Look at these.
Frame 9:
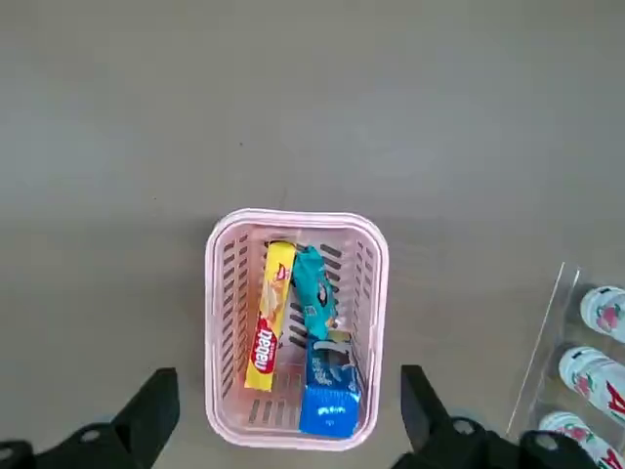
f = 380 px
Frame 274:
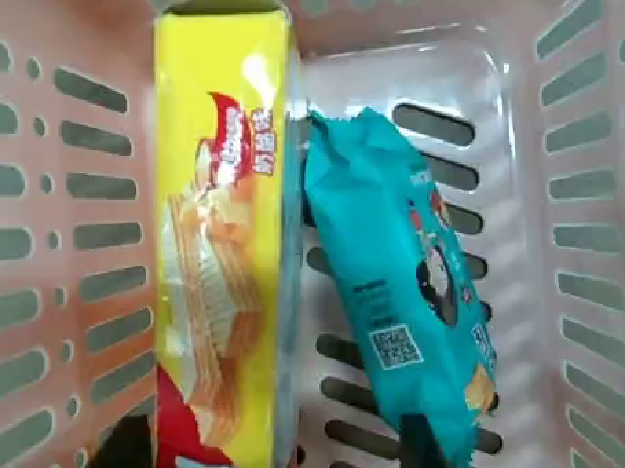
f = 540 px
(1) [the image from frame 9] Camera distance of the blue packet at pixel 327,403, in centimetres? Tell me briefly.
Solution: Somewhere near 40.2cm.
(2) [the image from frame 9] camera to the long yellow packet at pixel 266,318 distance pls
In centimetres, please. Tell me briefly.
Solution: About 47.8cm.
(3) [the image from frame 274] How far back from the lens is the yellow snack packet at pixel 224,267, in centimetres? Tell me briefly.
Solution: 12.7cm.
